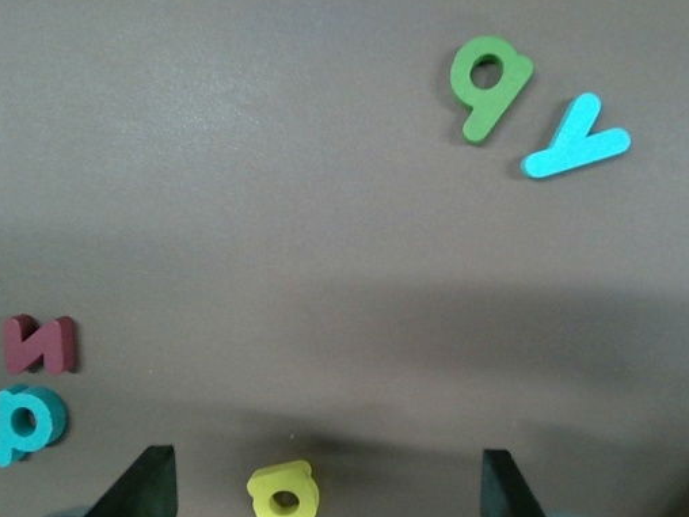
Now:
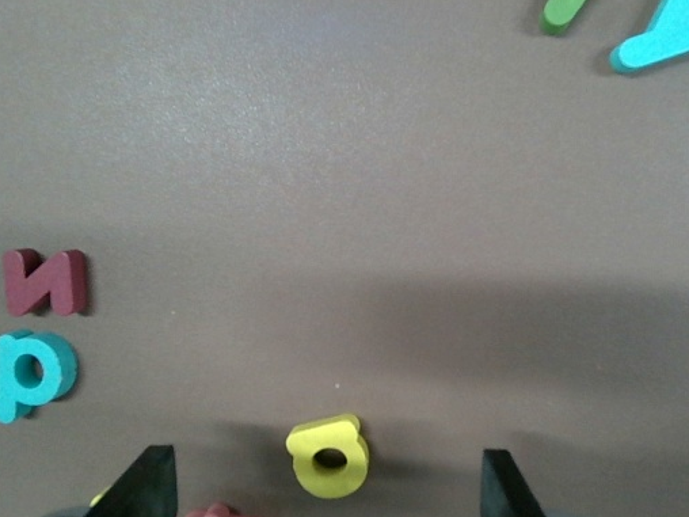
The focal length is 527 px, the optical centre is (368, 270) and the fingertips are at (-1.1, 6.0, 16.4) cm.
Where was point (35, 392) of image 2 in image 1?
[29, 440]
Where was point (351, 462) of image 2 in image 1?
[303, 503]
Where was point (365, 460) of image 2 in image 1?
[315, 501]
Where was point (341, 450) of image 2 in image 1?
[294, 492]
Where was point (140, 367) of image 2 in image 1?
[121, 418]
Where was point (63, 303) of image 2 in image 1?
[54, 362]
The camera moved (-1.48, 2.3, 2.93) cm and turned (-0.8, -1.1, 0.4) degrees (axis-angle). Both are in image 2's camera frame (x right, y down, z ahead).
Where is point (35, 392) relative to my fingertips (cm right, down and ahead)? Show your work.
Match in image 1: (29, 440)
Lens distortion: small
With the camera's turn undone = (29, 440) rotated by (0.8, 1.1, -0.4) degrees = (46, 432)
Shift in y = 432 - 392 = 40 px
Pixels from centre = 432 - 270 = 162 px
Depth = (focal length * move down - pixels from centre * move ahead) / shift = (527 * 2.3 - 162 * 2.93) / 40 = (1212.1 - 474.66) / 40 = 737.44 / 40 = 18.4 cm
Right of the camera: about -11.8 cm
Down from the camera: about 4.3 cm
Offset = (right, down, depth) - fingertips = (-11.8, 4.3, 18.4) - (-1.1, 6.0, 16.4) = (-10.7, -1.7, 2.0) cm
Would the fingertips close on that exact spot? no
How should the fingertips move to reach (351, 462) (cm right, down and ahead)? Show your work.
Match in image 1: (303, 503)
Lens distortion: small
With the camera's turn undone = (303, 503) rotated by (0.8, 1.1, -0.4) degrees = (315, 494)
Shift in x = 315 - 351 = -36 px
Pixels from centre = 315 - 368 = -53 px
Depth = (focal length * move right - pixels from centre * move ahead) / shift = (527 * (-1.48) - (-53) * 2.93) / (-36) = (-779.96 - (-155.29)) / (-36) = -624.67 / (-36) = 17.4 cm
Right of the camera = (x - centre x) * depth / focal length = (351 - 368) * 17.4 / 527 = -0.6 cm
Down from the camera = (y - centre y) * depth / focal length = (462 - 270) * 17.4 / 527 = 6.3 cm
Offset = (right, down, depth) - fingertips = (-0.6, 6.3, 17.4) - (-1.1, 6.0, 16.4) = (0.5, 0.3, 1.0) cm
Would the fingertips close on that exact spot? maybe
